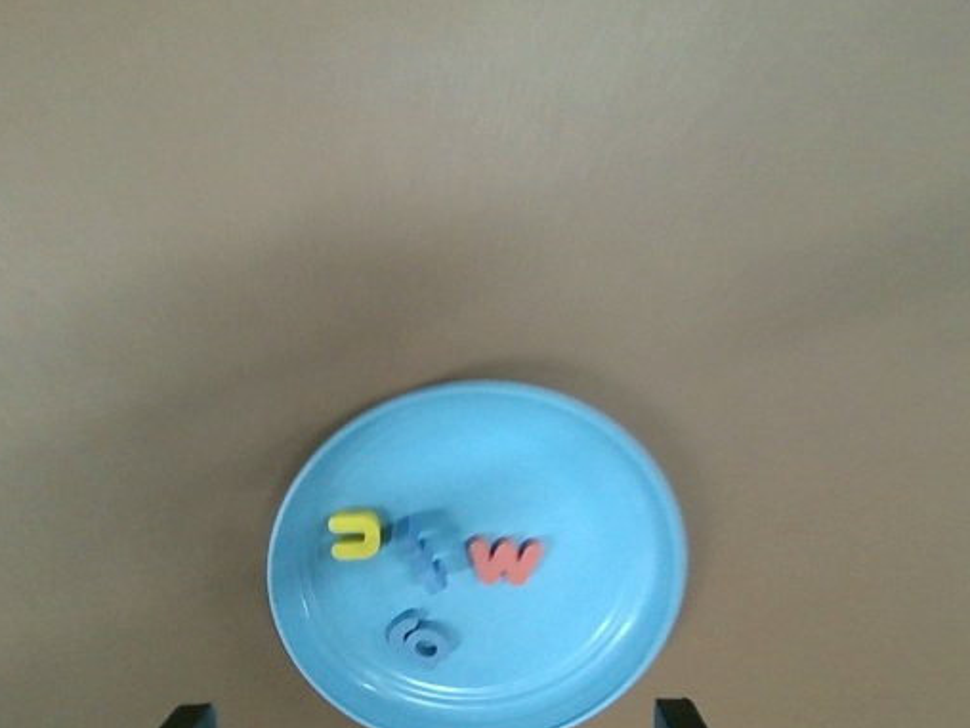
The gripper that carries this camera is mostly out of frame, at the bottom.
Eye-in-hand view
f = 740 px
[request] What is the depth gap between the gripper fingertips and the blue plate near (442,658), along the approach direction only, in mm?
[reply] 209 millimeters
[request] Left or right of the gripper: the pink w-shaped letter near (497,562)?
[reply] right
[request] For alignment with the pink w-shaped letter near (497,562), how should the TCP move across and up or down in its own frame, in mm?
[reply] 18 millimeters to the right, then 22 millimeters down
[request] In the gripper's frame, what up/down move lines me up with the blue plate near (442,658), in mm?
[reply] 76 millimeters down
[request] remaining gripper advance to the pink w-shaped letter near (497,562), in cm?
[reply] 19.9 centimeters
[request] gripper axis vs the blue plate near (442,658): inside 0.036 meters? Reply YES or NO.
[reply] NO
